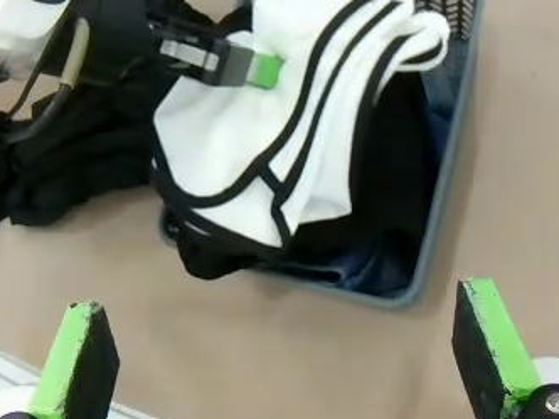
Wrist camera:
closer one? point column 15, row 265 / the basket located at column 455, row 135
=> the basket located at column 455, row 135
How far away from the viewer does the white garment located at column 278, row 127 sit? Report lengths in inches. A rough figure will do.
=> approx. 17 in
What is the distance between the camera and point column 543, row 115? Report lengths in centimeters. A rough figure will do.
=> approx. 56 cm
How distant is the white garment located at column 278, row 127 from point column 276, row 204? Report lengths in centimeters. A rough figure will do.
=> approx. 5 cm
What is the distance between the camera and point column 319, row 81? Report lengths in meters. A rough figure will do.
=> approx. 0.41 m
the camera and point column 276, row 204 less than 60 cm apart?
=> yes
